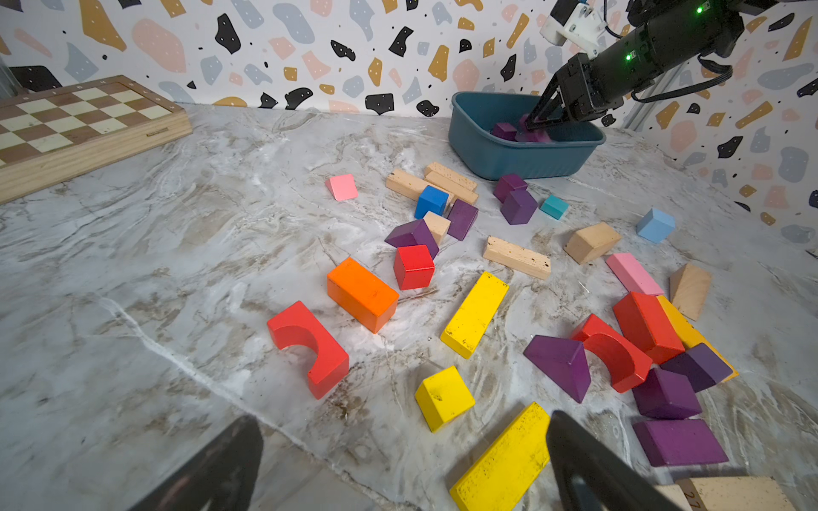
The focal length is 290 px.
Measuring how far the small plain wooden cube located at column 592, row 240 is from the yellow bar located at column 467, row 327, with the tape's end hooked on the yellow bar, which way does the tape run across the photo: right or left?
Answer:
Right
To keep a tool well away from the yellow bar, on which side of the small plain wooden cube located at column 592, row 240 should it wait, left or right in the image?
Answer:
Right
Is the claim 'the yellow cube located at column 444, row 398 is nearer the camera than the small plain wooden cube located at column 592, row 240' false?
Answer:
No
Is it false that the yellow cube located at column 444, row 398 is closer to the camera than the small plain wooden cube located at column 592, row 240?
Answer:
No
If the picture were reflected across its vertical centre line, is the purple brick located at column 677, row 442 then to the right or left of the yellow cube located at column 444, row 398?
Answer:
Left
